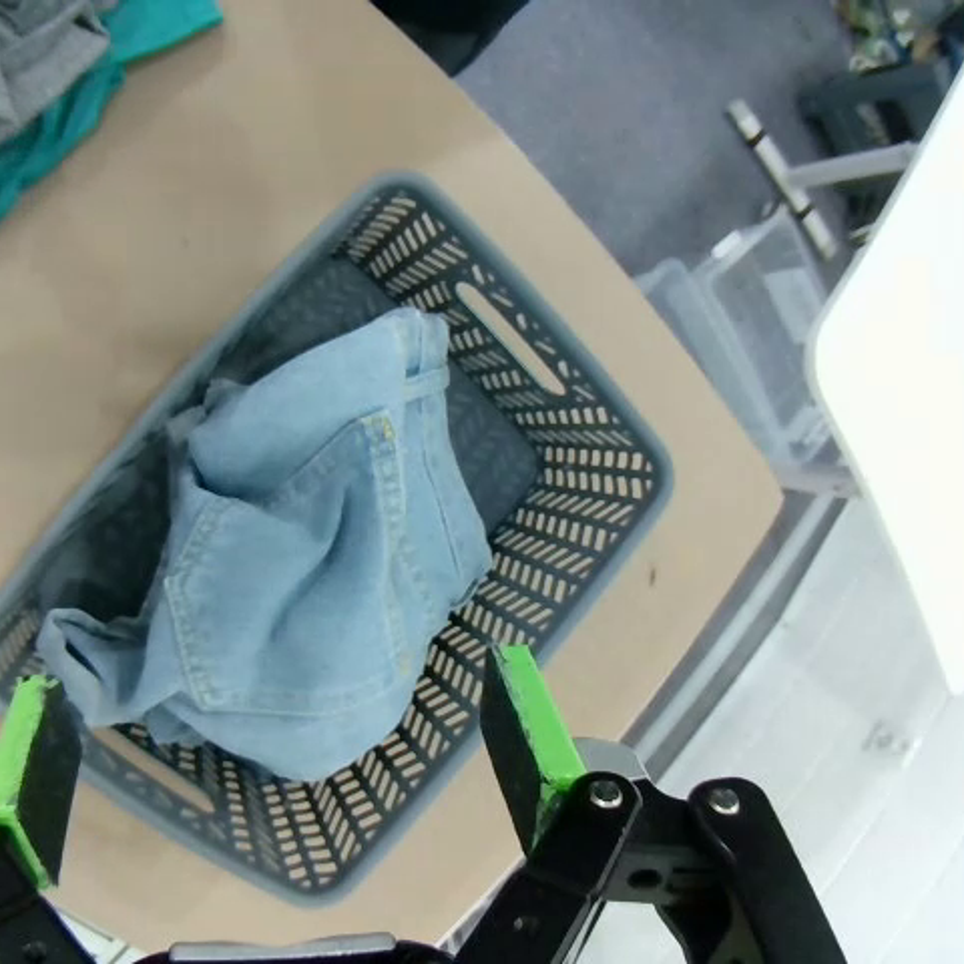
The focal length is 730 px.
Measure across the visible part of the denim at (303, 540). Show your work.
True size ≈ 26.1 cm
Edges: (175, 742), (443, 322)
Apparent size = √((443 - 175)² + (742 - 322)²) = 498 px
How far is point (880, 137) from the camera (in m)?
1.542
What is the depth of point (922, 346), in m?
0.632
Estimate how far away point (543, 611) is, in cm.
37.3
